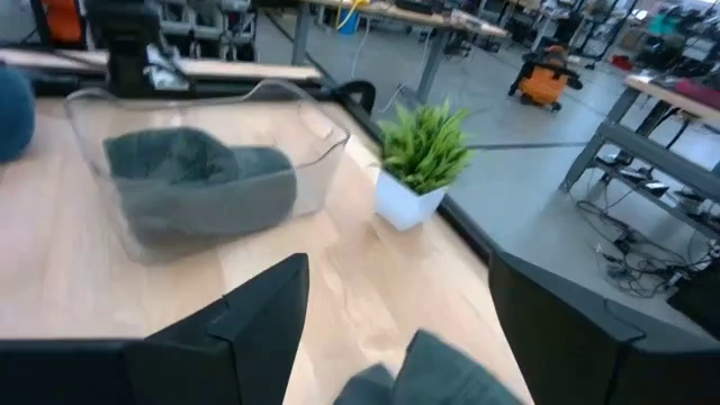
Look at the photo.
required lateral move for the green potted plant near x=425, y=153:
right
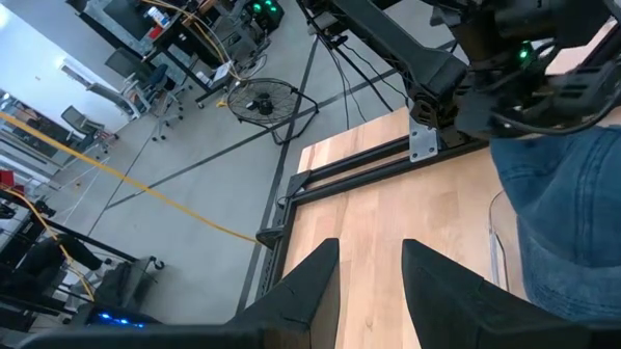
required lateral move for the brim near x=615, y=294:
right
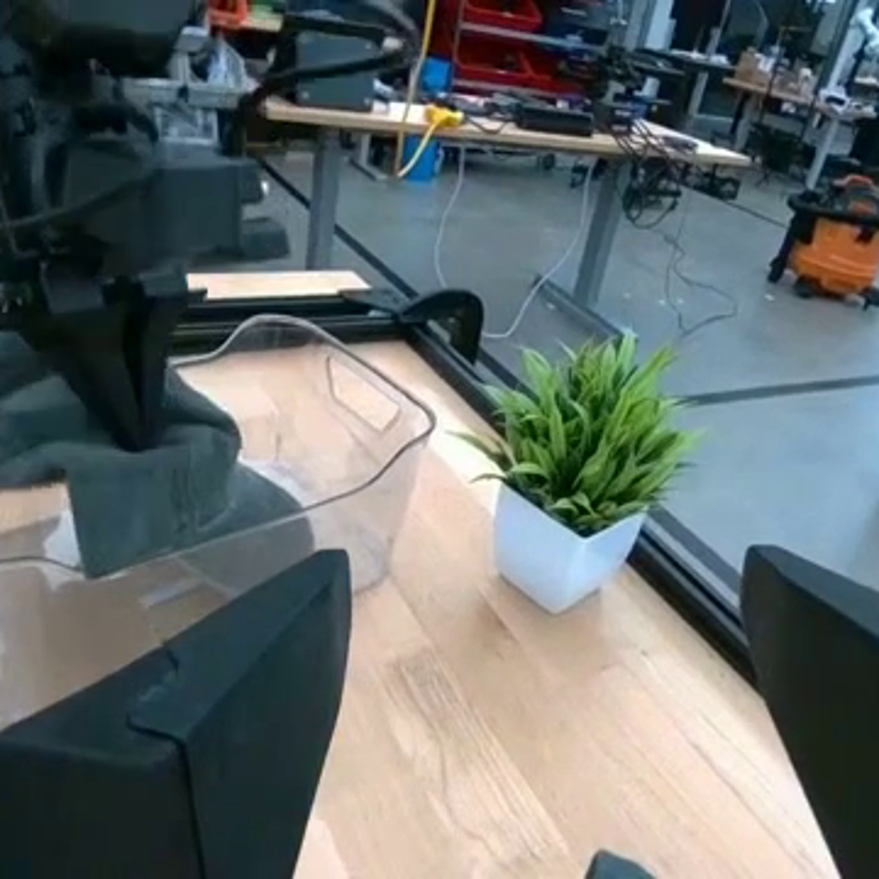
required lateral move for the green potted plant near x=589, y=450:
right
